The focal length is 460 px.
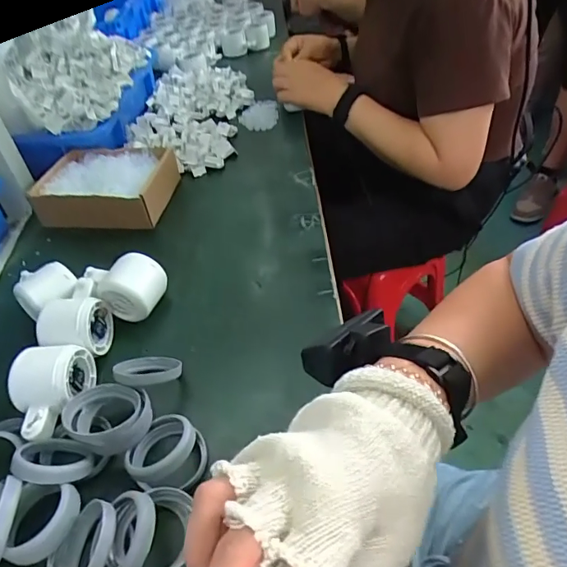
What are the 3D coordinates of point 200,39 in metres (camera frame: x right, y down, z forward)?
(-0.192, -0.562, 1.067)

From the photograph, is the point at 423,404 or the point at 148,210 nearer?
the point at 423,404

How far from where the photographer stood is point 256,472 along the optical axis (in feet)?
0.745

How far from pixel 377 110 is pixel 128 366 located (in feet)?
1.745

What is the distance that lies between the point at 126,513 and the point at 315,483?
0.187m

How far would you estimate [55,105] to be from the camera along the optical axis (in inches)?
27.03

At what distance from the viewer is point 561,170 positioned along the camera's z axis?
1906 mm

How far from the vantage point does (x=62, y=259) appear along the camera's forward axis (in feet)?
1.932

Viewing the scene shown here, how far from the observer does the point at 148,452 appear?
1.238 feet

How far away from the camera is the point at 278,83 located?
0.785 metres

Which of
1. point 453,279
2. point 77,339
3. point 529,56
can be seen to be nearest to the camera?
point 77,339

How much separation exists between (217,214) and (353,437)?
44.5 centimetres

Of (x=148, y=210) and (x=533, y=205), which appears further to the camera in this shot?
(x=533, y=205)

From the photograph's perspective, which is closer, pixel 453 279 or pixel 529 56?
pixel 529 56

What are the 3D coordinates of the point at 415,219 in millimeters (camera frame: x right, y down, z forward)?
(236, -114, 831)

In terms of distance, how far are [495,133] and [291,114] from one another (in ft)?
1.191

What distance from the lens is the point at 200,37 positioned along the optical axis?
1.080 meters

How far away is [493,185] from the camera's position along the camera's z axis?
3.079ft

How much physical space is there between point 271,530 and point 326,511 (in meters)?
0.024

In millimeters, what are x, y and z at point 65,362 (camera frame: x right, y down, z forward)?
(-188, 68, 400)

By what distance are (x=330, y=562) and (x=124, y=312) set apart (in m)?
0.362

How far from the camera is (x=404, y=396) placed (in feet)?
0.816

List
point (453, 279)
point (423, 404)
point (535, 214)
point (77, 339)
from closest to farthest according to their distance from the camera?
point (423, 404) < point (77, 339) < point (453, 279) < point (535, 214)
